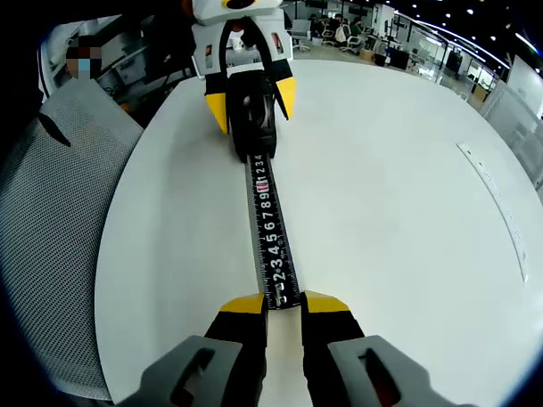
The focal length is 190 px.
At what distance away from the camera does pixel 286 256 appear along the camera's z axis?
0.128m

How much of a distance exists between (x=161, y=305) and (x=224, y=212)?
10.3cm

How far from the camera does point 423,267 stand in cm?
12.1

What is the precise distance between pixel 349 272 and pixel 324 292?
0.025 m

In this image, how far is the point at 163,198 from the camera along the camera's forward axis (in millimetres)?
185

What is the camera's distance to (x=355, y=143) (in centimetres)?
21.1

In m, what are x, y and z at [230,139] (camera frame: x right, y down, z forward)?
(-0.053, -0.082, 0.229)

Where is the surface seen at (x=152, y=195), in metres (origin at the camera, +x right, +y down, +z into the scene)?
(-0.138, -0.010, 0.189)

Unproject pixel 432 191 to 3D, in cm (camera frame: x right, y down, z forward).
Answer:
(19.1, -1.6, 16.4)

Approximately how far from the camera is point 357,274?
5.06 inches

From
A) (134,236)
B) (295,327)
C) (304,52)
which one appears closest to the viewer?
(295,327)

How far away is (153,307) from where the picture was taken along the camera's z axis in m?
0.121

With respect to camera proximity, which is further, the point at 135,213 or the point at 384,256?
the point at 135,213

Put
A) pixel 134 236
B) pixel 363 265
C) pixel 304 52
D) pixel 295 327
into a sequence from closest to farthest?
pixel 295 327
pixel 363 265
pixel 134 236
pixel 304 52

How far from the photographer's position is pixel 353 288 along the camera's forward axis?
123 mm

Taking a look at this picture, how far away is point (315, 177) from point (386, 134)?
148mm

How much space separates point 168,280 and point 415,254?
22.0cm

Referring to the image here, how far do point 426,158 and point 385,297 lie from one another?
0.204m

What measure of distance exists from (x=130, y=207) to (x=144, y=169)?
0.202ft

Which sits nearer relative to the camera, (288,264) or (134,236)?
(288,264)

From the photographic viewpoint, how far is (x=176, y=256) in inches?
5.80

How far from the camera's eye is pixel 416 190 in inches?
6.57

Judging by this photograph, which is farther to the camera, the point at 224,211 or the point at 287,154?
the point at 287,154
